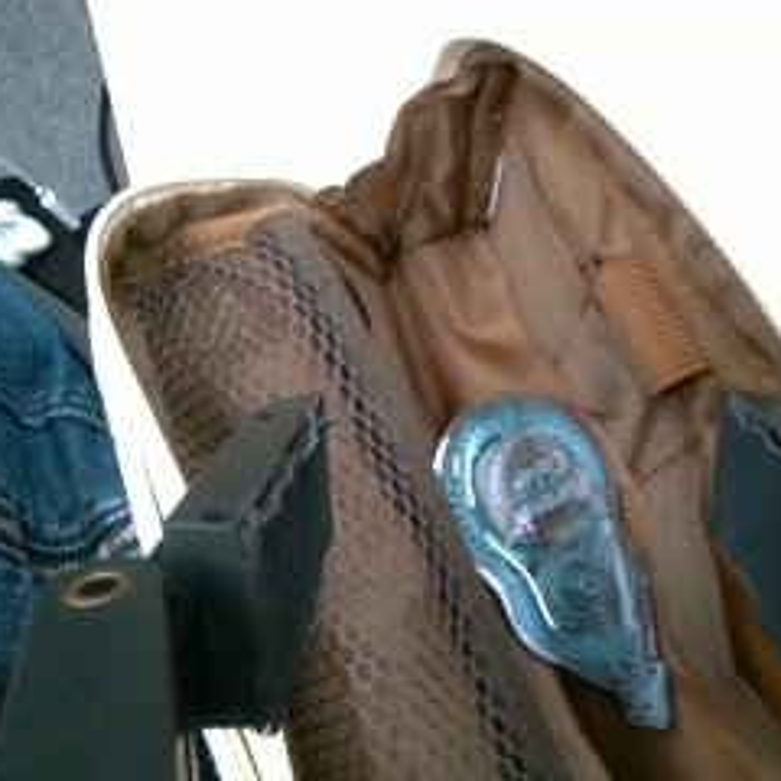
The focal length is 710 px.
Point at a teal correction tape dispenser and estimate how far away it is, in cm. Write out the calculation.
Location: (515, 463)
Opposite edges: (493, 402), (613, 687)
Size in the image = sqrt((613 - 493)^2 + (687 - 402)^2) = 309 px
True size ≈ 7.6 cm
Depth = focal length * true size / size in the image = 710 * 7.6 / 309 = 17.5 cm
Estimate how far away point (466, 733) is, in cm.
14.1
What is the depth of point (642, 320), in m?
0.121
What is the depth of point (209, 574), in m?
0.068
